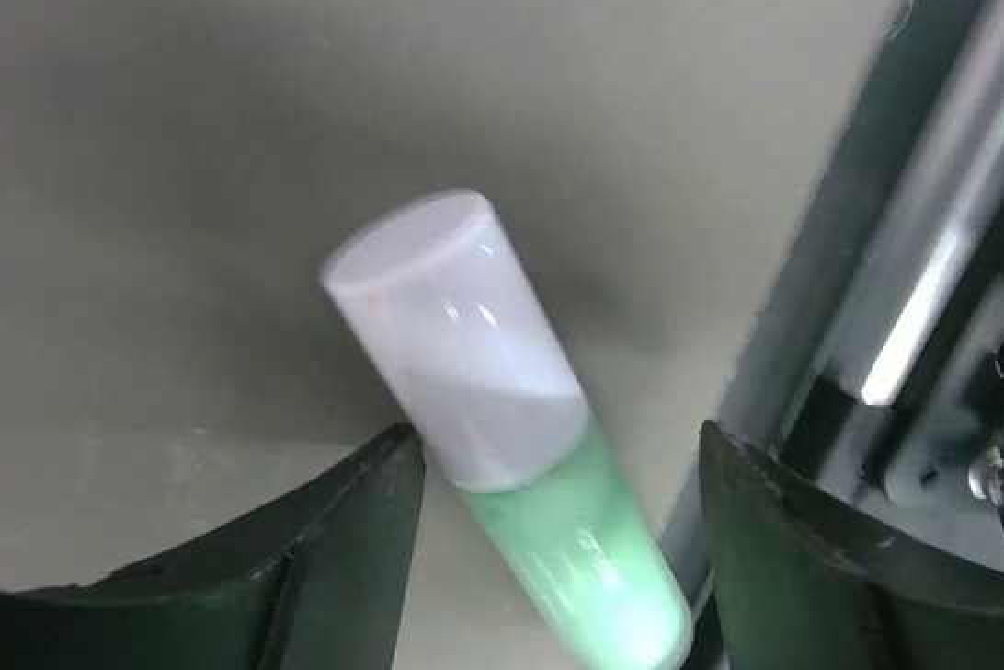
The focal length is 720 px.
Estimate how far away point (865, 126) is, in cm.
16.3
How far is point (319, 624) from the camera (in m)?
0.089
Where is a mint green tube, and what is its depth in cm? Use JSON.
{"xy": [570, 531], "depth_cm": 13.9}
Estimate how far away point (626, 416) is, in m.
0.167
